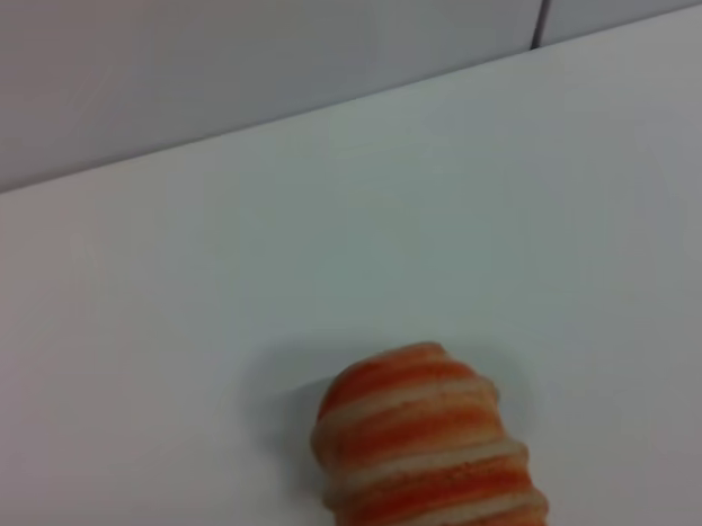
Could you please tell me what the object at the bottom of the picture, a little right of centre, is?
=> It is a rounded orange item with pale stripes, perhaps a piece of food or a toy version of one, though I can't be certain.
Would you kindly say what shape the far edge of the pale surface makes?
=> A straight line
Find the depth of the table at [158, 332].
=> About 26.3 cm.
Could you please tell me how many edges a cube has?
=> Twelve edges
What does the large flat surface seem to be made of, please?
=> It seems to be made of a smooth, hard material such as laminate or plastic.
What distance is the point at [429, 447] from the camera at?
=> About 19.2 cm.
